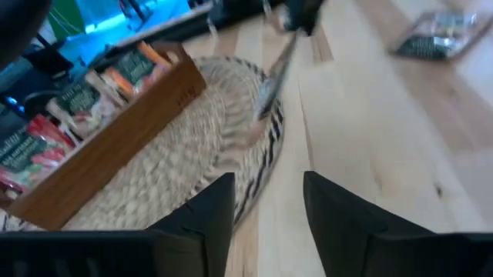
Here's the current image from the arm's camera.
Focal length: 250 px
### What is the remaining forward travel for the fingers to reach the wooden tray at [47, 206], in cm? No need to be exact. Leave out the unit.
11

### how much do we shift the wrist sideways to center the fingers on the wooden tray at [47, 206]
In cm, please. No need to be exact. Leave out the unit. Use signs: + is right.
-21

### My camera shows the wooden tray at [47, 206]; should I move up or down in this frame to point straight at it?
down

